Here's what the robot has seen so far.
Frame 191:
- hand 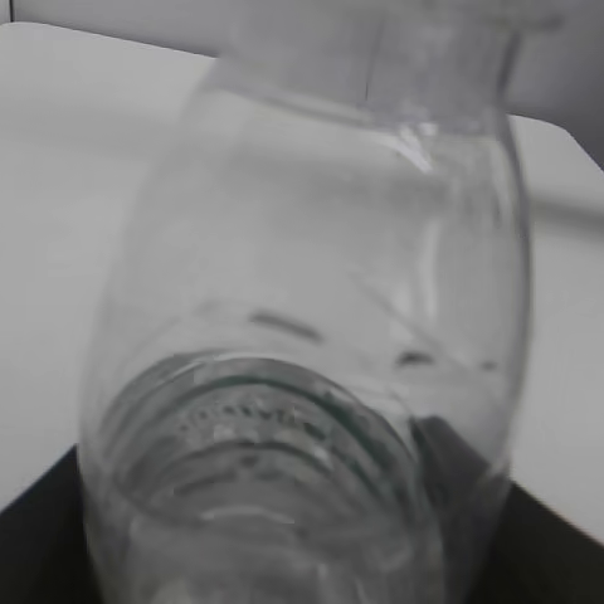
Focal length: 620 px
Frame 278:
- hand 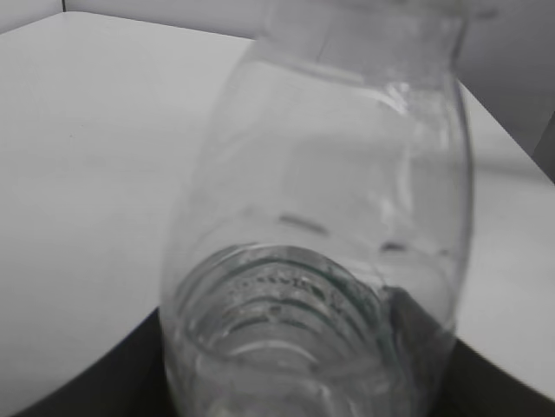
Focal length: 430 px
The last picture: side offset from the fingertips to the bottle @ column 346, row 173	right by 4.9 cm
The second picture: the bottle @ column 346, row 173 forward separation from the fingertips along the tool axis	21.5 cm
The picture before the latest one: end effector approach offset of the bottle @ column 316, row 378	10.6 cm
